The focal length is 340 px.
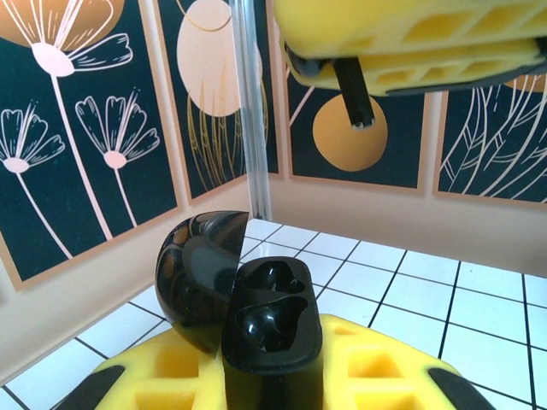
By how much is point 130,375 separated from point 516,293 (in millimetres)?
665

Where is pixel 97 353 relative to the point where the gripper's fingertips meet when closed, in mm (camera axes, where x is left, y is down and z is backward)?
(263, 185, -408)

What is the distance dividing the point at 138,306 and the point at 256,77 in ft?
1.906

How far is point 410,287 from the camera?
0.592 m

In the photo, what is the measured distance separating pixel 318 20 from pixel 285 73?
0.780 m

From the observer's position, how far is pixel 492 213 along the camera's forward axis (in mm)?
663

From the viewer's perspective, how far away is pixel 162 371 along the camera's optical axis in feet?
0.207

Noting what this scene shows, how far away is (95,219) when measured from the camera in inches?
22.60

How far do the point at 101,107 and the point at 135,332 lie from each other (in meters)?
0.372

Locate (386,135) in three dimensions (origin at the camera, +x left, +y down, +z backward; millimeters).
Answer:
(-246, -154, -723)

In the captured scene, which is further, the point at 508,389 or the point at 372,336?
the point at 508,389

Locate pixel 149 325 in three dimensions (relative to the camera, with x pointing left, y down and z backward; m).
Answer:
(0.200, 0.194, -0.553)

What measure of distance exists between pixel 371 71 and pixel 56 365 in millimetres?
588

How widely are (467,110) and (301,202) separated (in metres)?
0.432

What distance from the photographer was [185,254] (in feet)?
0.234

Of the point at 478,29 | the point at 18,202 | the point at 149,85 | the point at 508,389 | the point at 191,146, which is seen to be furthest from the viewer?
the point at 191,146

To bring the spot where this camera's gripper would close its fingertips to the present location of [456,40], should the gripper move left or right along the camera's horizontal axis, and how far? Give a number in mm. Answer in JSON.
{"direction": "right", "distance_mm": 37}

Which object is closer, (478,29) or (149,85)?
(478,29)

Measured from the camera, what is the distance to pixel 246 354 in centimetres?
6.4

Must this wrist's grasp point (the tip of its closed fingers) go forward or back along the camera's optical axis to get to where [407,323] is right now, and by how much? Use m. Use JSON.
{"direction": "forward", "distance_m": 0.418}

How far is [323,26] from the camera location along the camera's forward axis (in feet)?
0.219

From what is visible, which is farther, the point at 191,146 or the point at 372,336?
the point at 191,146

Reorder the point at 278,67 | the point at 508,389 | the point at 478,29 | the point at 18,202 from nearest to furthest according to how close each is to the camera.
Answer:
1. the point at 478,29
2. the point at 508,389
3. the point at 18,202
4. the point at 278,67

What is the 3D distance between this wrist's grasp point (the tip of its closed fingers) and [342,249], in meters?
0.654

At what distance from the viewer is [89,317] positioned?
581 mm

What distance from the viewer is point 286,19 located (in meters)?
0.070

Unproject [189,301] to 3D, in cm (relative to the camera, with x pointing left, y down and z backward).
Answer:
(1.6, 1.8, -6.5)
